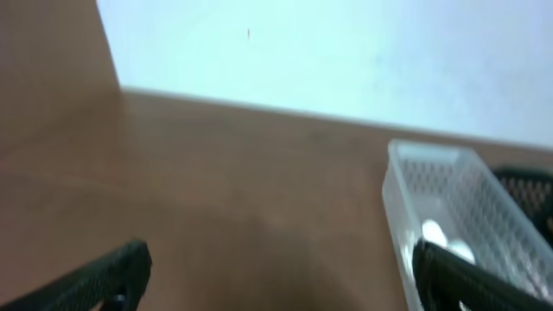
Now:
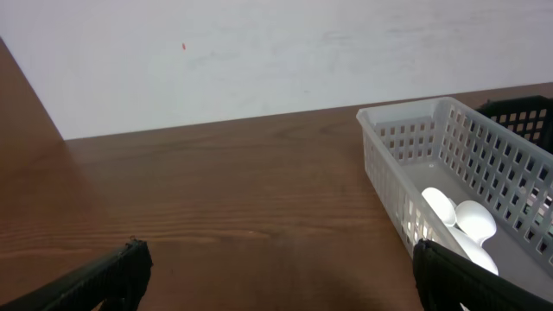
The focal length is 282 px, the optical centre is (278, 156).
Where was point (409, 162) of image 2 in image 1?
[420, 195]
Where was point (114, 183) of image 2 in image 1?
[164, 143]
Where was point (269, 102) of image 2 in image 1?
[310, 102]
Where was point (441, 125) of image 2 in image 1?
[458, 173]
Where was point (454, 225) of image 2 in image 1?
hidden
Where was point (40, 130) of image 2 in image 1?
[104, 74]
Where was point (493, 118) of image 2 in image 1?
[503, 181]
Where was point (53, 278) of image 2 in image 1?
[116, 213]
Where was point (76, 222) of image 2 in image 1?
[132, 170]
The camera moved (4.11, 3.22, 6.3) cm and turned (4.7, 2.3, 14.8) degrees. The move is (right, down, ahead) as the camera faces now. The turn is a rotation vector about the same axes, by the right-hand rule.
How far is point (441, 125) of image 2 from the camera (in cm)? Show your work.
Match in image 1: (458, 173)
Lens distortion: small
Without the rotation = (458, 173) rotated by (-4.7, -2.3, -14.8) degrees = (444, 151)
Disparity in y = 151 - 125 = 26 px
Pixels from centre = 151 - 156 = -5 px
Depth = (focal length · move down - pixels from centre · move ahead) / disparity = (282 · 3.22 - (-5) · 6.3) / 26 = (908.04 - (-31.5)) / 26 = 939.54 / 26 = 36.1 cm
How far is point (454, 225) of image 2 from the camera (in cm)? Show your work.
Match in image 1: hidden, so can't triangulate
Estimated depth ≈ 29.2 cm
